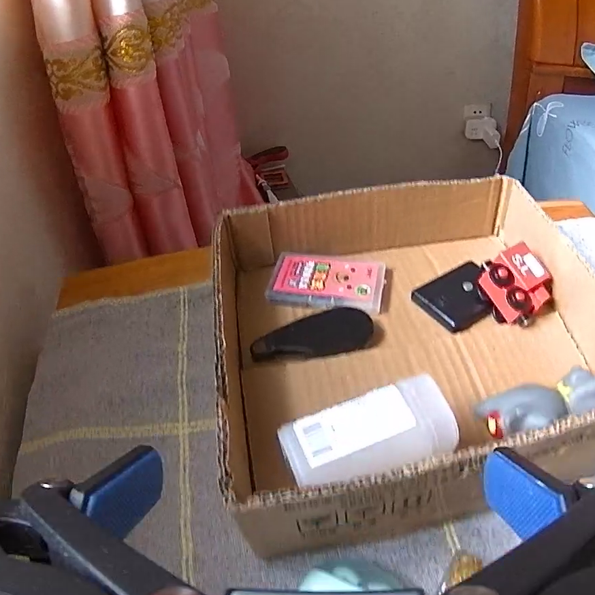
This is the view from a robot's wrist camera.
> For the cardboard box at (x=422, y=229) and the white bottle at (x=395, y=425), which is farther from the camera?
My answer is the cardboard box.
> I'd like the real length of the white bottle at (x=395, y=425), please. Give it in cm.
It measures roughly 8.3 centimetres.
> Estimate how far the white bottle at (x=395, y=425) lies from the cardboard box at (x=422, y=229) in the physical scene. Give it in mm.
About 237 millimetres.
